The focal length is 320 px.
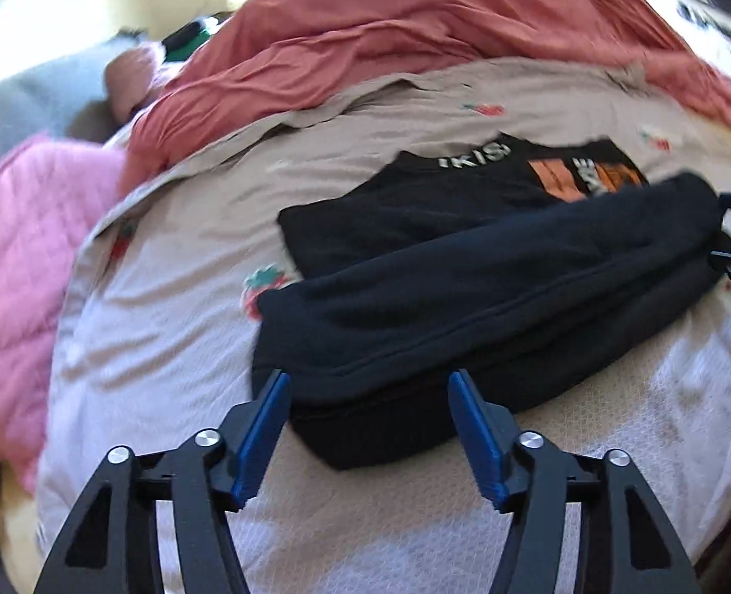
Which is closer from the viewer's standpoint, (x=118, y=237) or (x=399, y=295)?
(x=399, y=295)

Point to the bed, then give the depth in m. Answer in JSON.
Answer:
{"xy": [171, 300], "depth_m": 0.283}

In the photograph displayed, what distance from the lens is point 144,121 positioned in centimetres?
49.2

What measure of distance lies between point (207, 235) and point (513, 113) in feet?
1.48

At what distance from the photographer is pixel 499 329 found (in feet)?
0.49

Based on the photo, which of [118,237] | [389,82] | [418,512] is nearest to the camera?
[418,512]

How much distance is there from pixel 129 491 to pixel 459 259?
0.597ft

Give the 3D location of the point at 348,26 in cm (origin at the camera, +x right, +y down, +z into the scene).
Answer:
(-3.5, -52.0, 45.4)

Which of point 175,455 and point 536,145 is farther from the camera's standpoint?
point 536,145

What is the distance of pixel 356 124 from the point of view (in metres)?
0.44

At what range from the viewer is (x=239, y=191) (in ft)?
1.24

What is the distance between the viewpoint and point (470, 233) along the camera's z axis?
7.44 inches

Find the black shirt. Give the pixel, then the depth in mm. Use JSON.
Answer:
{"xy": [472, 290], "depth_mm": 165}

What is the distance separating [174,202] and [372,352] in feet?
1.27

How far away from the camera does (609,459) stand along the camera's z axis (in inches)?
2.34

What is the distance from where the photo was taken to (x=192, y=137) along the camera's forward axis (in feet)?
1.60

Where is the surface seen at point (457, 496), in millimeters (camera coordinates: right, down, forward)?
(46, 101, 134)

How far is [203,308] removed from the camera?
268mm

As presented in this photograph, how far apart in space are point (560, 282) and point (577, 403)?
0.07m
